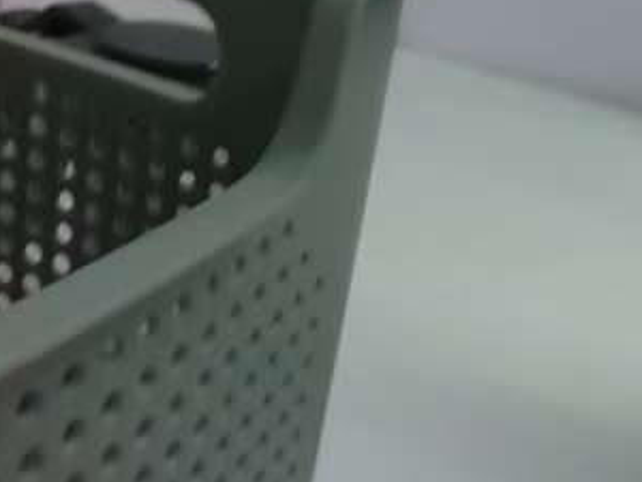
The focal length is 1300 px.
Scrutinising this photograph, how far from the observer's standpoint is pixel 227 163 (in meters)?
0.343

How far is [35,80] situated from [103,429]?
0.597 feet

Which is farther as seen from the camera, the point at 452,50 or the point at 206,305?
the point at 452,50

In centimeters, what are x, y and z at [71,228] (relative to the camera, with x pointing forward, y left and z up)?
(37.8, 7.0, 0.3)

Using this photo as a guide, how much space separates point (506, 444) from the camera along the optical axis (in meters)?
0.449

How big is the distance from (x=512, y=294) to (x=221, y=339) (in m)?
0.336

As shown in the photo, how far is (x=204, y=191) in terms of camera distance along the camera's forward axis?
0.350 metres

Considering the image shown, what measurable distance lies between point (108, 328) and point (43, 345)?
0.90 inches

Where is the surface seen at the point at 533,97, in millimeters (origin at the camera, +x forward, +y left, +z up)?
(823, -134, 91)

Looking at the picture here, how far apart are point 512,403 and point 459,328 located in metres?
0.056

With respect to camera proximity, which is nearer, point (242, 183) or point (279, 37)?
point (242, 183)

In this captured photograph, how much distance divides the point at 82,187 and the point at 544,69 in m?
0.535

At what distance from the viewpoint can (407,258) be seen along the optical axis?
0.580 m

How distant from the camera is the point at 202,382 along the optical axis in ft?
0.788

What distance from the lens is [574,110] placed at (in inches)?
31.94

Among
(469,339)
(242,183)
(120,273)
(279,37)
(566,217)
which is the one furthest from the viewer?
(566,217)

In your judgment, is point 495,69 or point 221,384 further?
point 495,69

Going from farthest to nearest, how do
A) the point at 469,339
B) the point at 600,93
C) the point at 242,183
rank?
the point at 600,93 → the point at 469,339 → the point at 242,183

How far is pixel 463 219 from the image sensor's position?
629 mm

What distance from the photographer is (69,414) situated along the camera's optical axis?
0.648 ft

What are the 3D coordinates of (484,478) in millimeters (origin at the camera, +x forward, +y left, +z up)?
(428, -54, -79)

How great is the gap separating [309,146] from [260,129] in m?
0.100

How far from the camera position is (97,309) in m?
0.185
